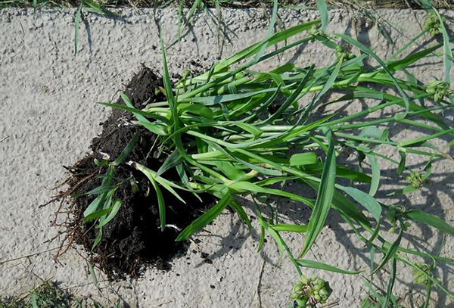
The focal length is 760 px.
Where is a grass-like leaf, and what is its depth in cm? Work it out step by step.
Position in the image: (321, 197)
Edges: (303, 255), (331, 132)
Span in the image = sqrt((331 - 303)**2 + (255 - 132)**2) = 126 px
True span ~ 12.8 cm
Depth = focal length * true span / span in the image = 760 * 12.8 / 126 = 77.2 cm
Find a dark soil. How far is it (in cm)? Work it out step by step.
Position in the image: (138, 206)
Edges: (133, 77), (133, 275)
Span in the image = 275 - 77 = 198 px
True span ~ 26.1 cm
Depth = focal length * true span / span in the image = 760 * 26.1 / 198 = 100.2 cm
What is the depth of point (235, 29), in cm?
105.1
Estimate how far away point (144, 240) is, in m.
1.000
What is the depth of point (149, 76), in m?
1.013
